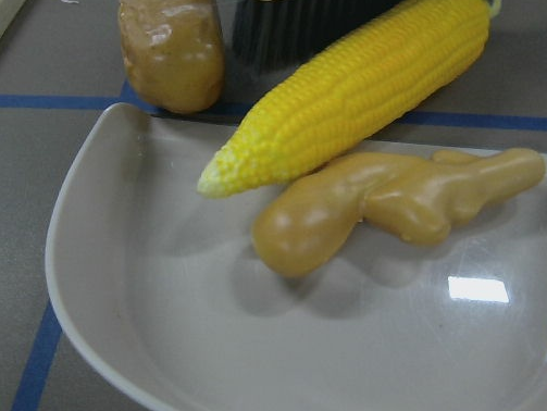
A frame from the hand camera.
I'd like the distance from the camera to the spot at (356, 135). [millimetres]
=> I'd estimate 233 millimetres.
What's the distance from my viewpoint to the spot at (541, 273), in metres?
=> It's 0.22 metres away.
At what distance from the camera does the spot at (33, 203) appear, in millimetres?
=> Its depth is about 250 millimetres.
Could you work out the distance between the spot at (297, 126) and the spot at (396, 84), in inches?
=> About 2 inches.
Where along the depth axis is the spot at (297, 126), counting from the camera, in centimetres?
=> That's 22 centimetres.
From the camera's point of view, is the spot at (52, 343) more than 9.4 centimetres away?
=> yes
